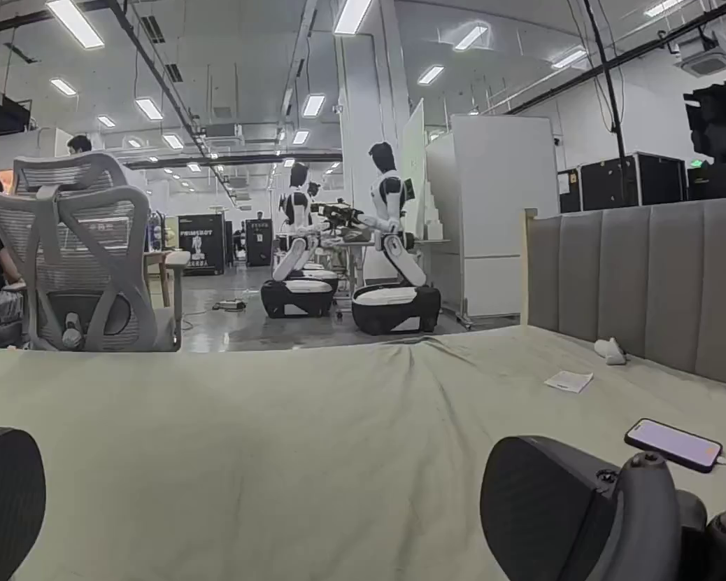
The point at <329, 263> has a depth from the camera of 443.9 cm.
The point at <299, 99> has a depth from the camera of 660.8 cm.
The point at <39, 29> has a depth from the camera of 366.6 cm.
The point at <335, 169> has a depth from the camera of 678.0 cm.
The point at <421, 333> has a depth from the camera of 314.8 cm.
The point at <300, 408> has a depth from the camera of 69.7 cm.
